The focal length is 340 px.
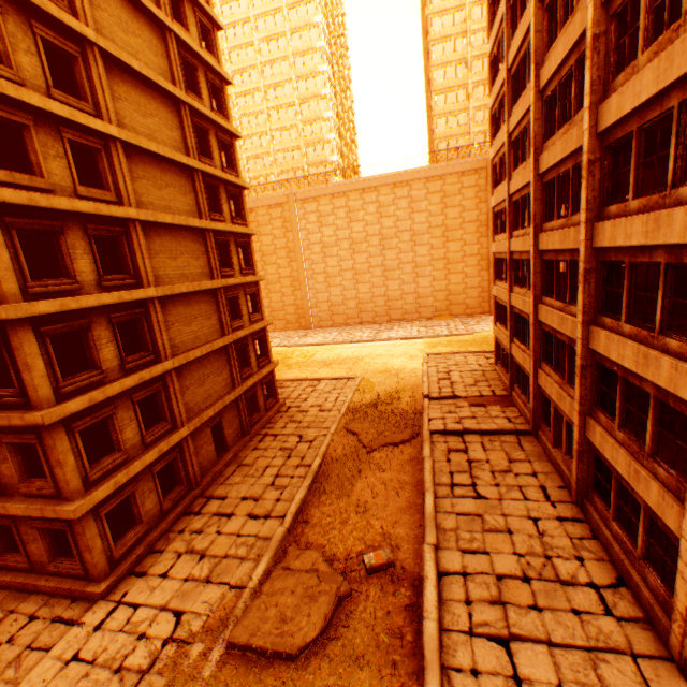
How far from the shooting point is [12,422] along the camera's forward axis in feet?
33.1

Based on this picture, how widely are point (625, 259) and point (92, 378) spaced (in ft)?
53.0

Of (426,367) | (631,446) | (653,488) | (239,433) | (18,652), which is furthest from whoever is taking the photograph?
(426,367)

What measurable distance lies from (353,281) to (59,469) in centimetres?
3981

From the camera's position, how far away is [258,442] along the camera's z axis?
20.4 metres

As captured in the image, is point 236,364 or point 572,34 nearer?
point 572,34

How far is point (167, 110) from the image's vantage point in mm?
16141

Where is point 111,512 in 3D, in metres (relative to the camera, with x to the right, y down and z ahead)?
(-10.17, 7.40, 15.03)

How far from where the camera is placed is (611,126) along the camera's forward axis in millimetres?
8750

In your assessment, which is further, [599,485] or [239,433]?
[239,433]

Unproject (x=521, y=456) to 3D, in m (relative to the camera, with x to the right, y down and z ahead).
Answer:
(7.79, 4.97, 15.07)

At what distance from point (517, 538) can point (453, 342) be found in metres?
24.9

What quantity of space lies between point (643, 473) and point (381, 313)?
1564 inches

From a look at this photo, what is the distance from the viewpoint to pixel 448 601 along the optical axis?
9.29 m

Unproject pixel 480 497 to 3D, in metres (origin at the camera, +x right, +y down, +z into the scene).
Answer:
(5.19, 5.84, 13.02)

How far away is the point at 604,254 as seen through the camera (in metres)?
9.60

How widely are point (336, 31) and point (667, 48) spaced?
71.9 metres

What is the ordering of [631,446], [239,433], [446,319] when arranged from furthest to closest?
1. [446,319]
2. [239,433]
3. [631,446]

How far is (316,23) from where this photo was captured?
4859 cm

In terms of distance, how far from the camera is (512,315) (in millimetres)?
20266

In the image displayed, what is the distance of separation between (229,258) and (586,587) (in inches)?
829

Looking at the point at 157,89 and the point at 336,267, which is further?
the point at 336,267

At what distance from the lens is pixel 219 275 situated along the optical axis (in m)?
18.9
